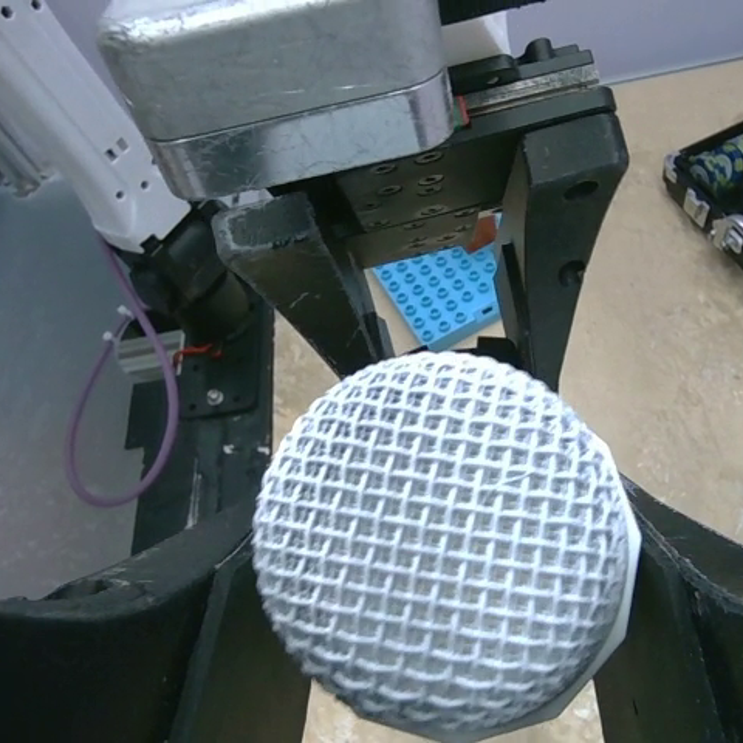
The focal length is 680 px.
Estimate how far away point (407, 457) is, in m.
0.089
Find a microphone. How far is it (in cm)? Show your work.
Position in the image: (448, 540)
Opposite edges: (297, 421), (595, 672)
Apparent size = √((595 − 297)² + (672 − 421)²) = 390 px
Actual size ≈ 5.2 cm
Depth = focal length × actual size ÷ apparent size = 680 × 5.2 ÷ 390 = 9.1 cm
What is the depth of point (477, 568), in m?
0.085
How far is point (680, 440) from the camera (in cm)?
51.0
